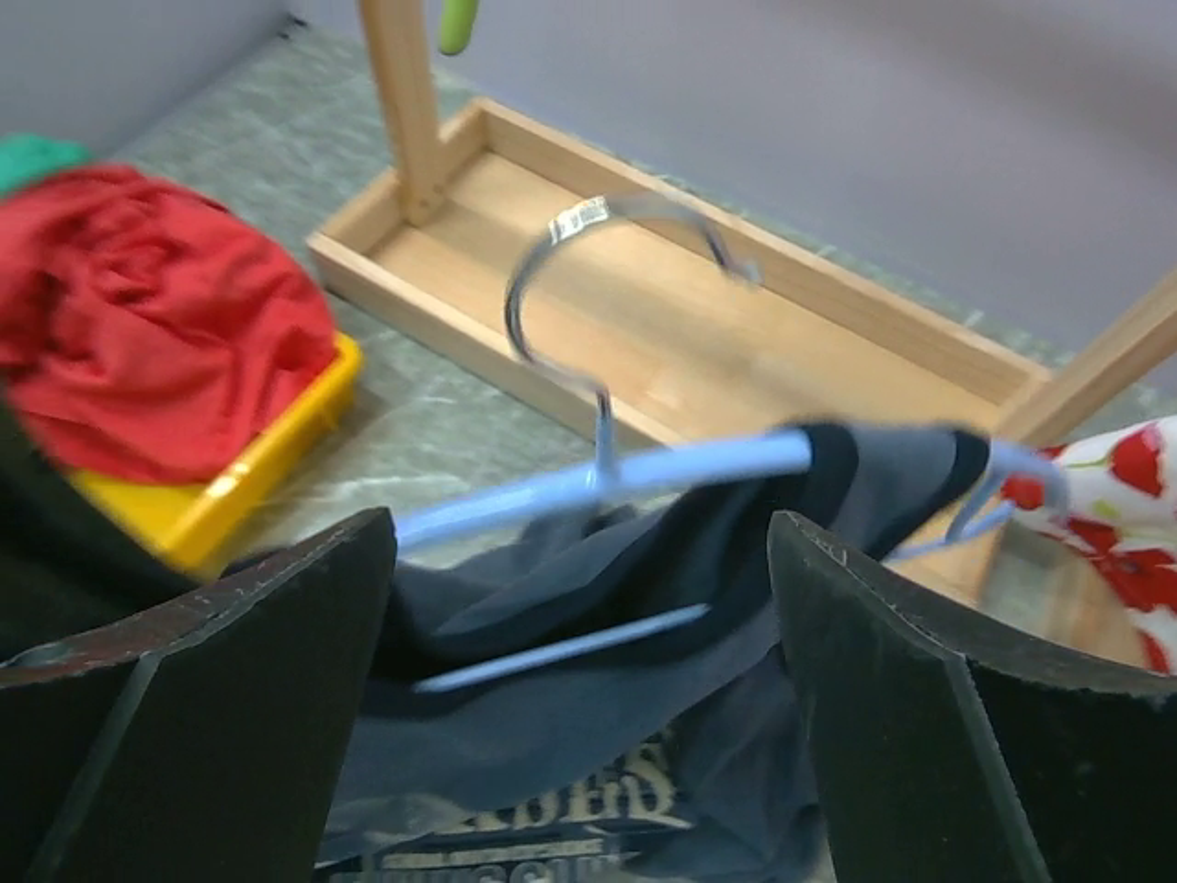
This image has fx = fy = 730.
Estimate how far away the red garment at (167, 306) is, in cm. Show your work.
True span ≈ 22.6 cm
Edge pixels: (167, 181), (167, 482)
Span in pixels = 482 - 181 = 301 px
Depth = focal length * true span / span in pixels = 730 * 22.6 / 301 = 54.8 cm
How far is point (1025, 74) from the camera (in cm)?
51.6
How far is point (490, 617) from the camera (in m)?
0.28
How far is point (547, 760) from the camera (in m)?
0.30
